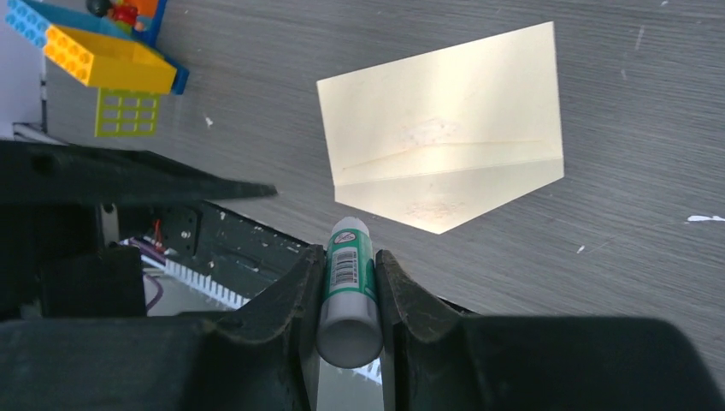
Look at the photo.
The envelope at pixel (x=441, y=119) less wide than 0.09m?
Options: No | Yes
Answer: No
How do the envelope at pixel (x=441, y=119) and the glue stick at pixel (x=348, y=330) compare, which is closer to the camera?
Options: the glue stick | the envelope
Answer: the glue stick
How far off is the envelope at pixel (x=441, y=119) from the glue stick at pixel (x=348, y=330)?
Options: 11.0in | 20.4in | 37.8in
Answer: 11.0in
